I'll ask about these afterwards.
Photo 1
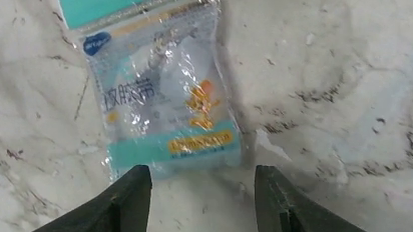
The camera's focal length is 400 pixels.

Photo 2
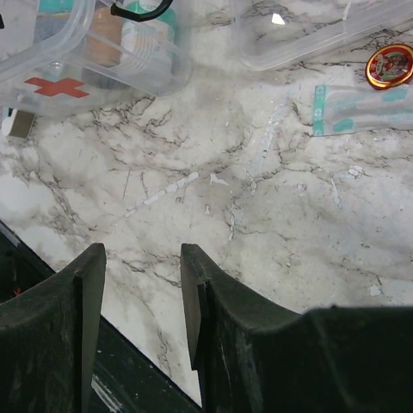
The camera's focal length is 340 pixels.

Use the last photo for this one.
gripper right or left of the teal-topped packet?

left

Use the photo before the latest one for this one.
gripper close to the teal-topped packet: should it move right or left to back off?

right

